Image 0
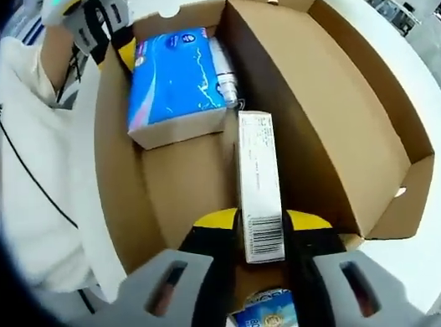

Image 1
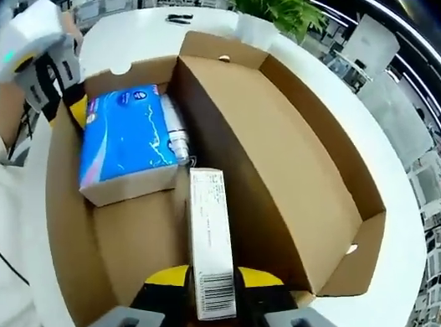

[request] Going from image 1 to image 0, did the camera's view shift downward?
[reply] Yes
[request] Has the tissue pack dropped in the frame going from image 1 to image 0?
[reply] No
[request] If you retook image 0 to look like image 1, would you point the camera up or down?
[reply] Up
